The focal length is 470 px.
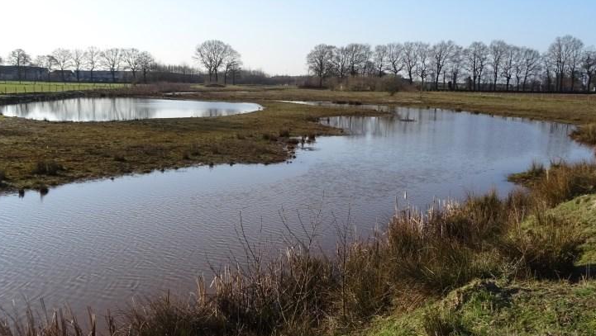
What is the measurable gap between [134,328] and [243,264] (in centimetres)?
341

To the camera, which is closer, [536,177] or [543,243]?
[543,243]

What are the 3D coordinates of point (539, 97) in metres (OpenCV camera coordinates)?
(35.20, -10.37, 70.61)

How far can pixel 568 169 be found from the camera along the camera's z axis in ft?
46.0

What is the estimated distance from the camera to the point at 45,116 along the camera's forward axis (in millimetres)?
37012

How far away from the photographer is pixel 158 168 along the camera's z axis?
1779cm

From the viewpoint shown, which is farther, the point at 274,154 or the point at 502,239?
the point at 274,154

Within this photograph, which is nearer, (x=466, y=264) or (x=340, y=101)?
(x=466, y=264)

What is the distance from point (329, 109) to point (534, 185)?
36125 millimetres

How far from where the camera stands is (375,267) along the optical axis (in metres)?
7.09

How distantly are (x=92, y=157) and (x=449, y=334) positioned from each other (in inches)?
678

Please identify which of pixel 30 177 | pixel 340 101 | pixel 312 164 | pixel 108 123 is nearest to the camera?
pixel 30 177

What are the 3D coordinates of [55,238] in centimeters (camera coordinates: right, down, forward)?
(-523, 152, 986)

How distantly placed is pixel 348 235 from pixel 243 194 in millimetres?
4923

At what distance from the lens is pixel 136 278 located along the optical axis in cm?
794

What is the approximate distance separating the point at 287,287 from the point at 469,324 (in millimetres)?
2496

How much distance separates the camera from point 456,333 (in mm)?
4654

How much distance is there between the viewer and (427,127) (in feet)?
121

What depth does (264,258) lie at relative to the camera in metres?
8.67

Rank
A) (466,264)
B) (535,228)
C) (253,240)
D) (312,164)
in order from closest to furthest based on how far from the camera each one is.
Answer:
1. (466,264)
2. (535,228)
3. (253,240)
4. (312,164)

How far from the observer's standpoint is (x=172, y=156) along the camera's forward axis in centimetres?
1999

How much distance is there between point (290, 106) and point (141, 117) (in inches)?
796

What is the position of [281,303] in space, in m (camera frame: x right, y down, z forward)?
(-0.23, 1.82, 6.24)
